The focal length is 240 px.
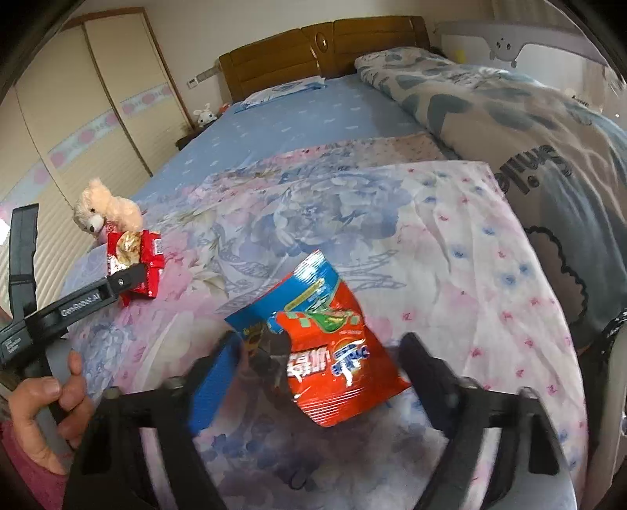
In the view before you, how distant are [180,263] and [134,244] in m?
0.058

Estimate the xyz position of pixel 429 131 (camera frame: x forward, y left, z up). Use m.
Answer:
(0.444, -0.252, 0.314)

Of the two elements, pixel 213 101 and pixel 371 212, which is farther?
pixel 213 101

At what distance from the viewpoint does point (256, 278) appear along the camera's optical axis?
0.584 feet

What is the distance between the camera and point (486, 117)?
27.6cm

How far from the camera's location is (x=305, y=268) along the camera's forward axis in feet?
0.419

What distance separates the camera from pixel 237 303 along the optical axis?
0.167m

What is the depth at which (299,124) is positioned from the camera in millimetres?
718

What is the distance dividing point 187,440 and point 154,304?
19.8 centimetres

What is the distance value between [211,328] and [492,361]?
0.589ft

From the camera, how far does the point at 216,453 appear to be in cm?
9.8

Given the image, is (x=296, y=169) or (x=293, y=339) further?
(x=296, y=169)

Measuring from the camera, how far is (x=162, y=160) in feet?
5.391

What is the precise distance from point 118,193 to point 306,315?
6.215 feet

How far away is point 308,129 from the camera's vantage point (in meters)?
0.659

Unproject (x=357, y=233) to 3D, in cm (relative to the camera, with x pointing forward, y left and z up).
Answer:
(18.1, -2.9, 2.7)

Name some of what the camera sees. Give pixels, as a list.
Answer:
- rolled duvet (510, 118)
